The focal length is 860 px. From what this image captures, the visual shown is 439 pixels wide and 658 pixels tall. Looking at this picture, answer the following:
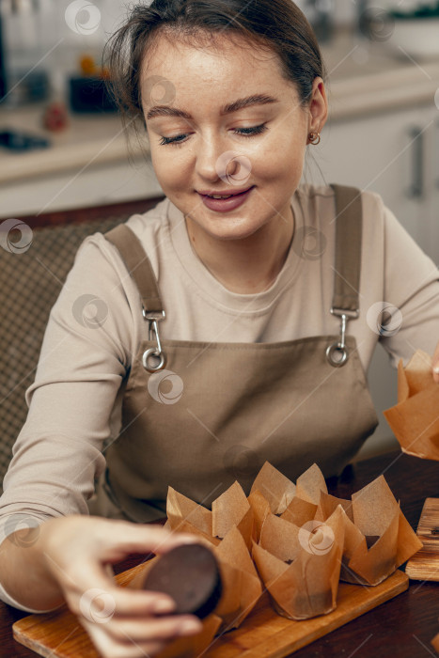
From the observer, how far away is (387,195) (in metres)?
2.38

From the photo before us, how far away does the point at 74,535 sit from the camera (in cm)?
61

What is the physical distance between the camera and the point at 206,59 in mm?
901

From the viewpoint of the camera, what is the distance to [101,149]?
6.21 feet

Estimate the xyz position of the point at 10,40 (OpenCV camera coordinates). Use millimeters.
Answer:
(-610, -842, 2504)

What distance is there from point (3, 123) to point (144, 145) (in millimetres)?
635

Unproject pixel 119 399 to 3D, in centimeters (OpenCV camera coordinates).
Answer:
(-13, 9, 112)

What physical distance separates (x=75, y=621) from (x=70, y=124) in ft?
5.46

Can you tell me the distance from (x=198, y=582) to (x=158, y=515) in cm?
62

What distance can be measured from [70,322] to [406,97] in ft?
5.22

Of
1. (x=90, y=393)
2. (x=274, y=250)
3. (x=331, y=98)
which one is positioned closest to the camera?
(x=90, y=393)

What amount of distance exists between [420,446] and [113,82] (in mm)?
626

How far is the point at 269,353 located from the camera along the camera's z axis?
3.54 feet

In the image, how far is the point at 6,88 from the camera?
235 centimetres

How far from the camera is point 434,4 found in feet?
9.12

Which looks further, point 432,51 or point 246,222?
point 432,51

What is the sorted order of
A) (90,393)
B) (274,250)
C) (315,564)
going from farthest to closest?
(274,250) > (90,393) > (315,564)

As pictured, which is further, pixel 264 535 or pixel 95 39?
pixel 95 39

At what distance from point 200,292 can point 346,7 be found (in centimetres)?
232

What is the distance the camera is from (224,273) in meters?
1.13

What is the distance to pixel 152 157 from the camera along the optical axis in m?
0.99

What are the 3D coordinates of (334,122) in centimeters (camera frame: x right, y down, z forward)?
(30, -53, 221)

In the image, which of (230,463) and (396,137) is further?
(396,137)
